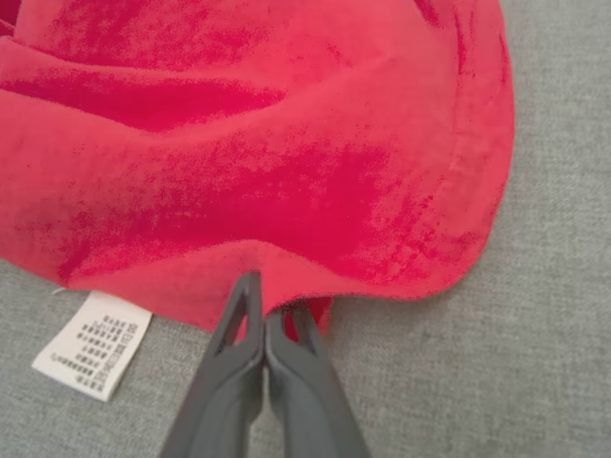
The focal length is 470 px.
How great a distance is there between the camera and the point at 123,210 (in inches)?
5.60

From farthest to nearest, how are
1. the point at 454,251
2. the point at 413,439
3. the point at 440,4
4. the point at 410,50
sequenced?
1. the point at 440,4
2. the point at 410,50
3. the point at 454,251
4. the point at 413,439

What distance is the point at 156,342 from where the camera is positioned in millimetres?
138

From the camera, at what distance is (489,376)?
109mm

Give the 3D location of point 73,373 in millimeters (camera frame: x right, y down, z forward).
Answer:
(-73, 45, 138)

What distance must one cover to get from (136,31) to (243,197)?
9.3 centimetres

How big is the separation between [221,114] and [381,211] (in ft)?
0.226

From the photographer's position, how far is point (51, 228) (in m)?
0.148

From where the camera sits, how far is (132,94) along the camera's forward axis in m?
0.166

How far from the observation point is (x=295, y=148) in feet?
0.418

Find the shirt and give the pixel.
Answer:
[206, 115]

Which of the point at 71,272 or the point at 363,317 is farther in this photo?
the point at 71,272

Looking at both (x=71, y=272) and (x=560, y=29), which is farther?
(x=560, y=29)

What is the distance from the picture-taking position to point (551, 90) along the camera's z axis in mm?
163

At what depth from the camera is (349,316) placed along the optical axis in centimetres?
12.7

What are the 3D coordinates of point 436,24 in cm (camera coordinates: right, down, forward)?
(4.5, -7.0, 16.8)

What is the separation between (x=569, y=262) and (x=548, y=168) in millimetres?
34

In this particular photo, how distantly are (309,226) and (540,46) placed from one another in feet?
0.393
